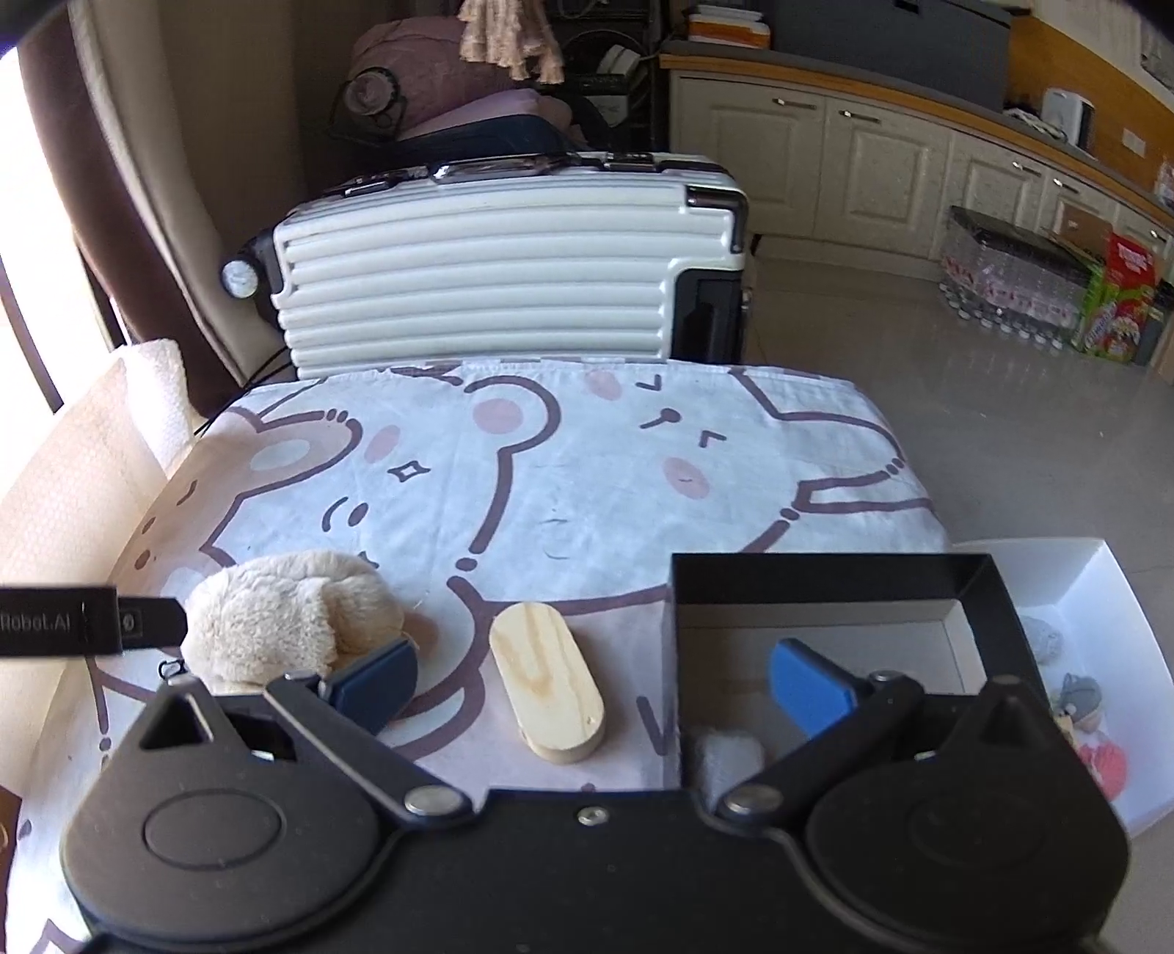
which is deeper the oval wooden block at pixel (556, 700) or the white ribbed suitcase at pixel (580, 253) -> the white ribbed suitcase
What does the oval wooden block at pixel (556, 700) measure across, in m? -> My estimate is 0.044 meters.
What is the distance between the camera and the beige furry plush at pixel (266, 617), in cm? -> 24.8 centimeters or so.
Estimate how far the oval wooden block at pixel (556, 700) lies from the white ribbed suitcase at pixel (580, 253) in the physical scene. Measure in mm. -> approx 377 millimeters
